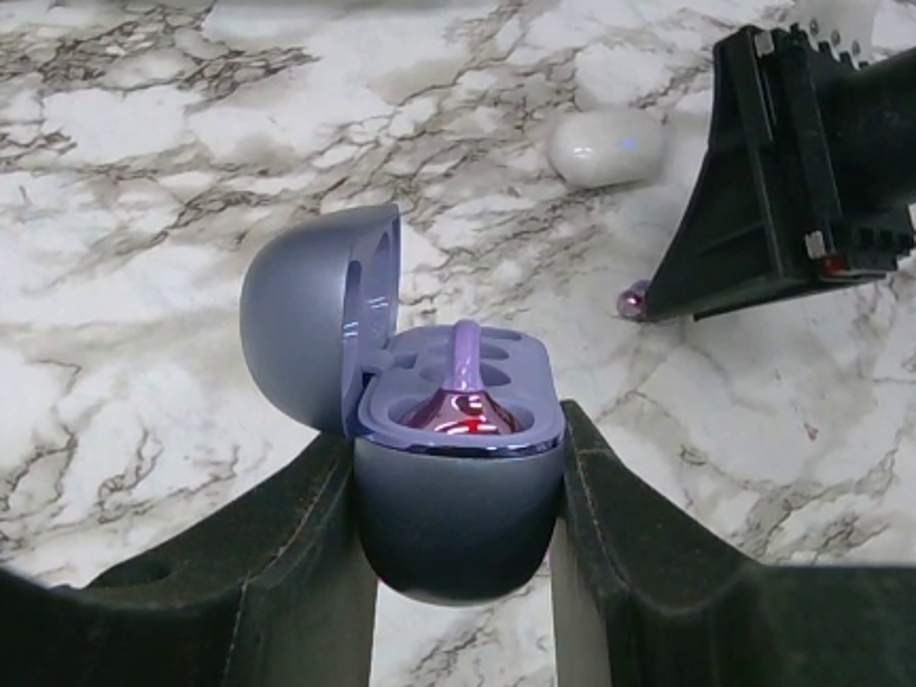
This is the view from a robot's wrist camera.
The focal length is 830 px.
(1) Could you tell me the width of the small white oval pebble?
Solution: 3.9 cm.
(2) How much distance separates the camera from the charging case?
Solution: 9.4 cm.
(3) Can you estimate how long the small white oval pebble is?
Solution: 6.1 cm.
